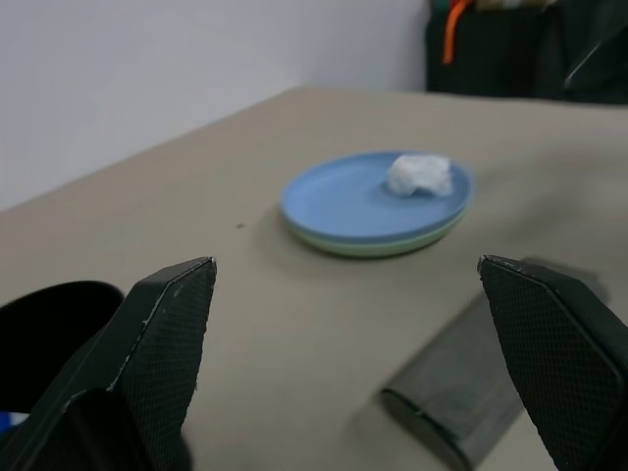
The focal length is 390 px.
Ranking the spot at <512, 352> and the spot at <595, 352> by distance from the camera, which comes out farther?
spot at <512, 352>
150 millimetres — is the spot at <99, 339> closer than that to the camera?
yep
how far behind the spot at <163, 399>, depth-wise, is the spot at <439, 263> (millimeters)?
243
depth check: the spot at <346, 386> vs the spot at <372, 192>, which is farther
spot at <372, 192>
